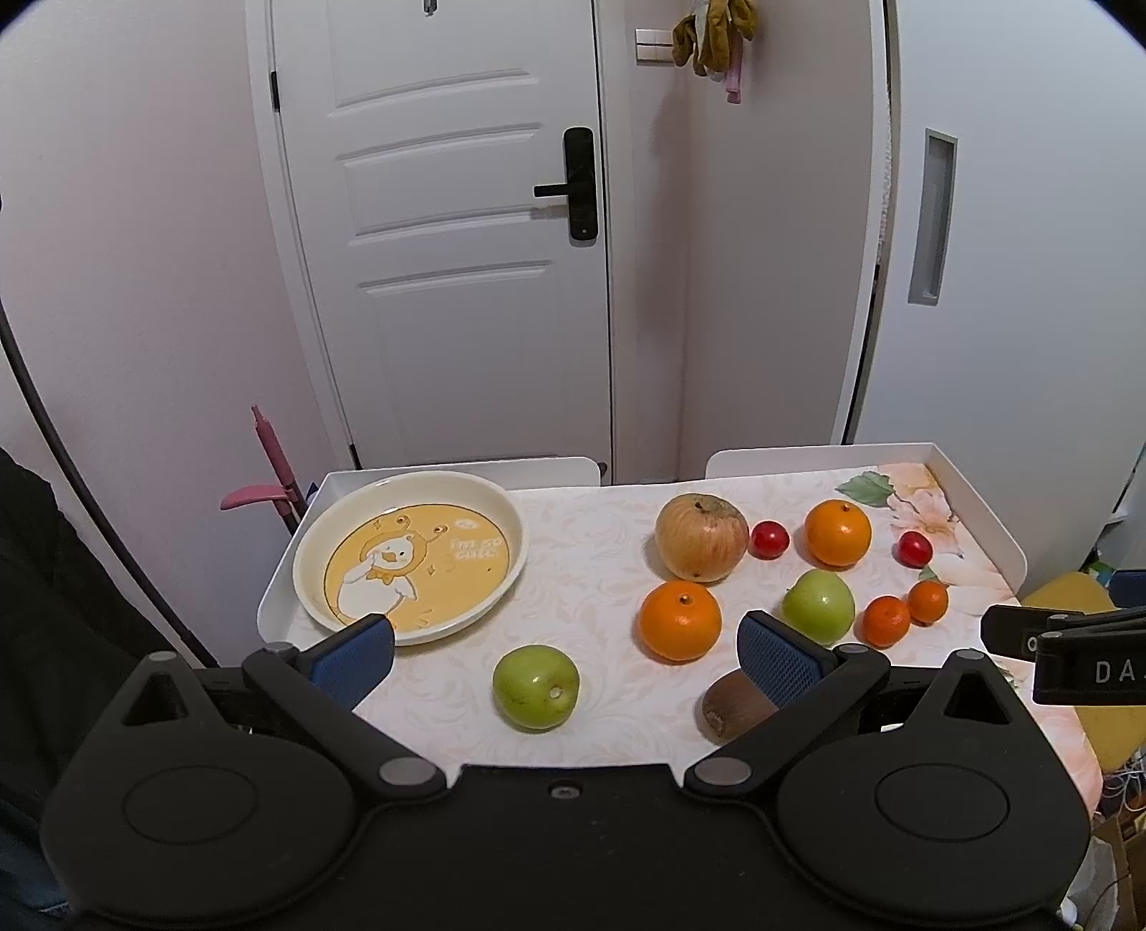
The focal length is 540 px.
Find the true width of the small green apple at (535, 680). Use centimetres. Edge to edge, the small green apple at (535, 680) spans 5.3 centimetres.
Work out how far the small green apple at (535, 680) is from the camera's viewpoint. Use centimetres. The distance from the camera to the small green apple at (535, 680) is 30.6 centimetres.
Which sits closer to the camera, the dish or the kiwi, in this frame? Comparing the dish with the kiwi, the nearer to the camera is the kiwi.
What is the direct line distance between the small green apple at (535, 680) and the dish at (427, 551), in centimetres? A straight line from the small green apple at (535, 680) to the dish at (427, 551) would be 19.0 centimetres long.
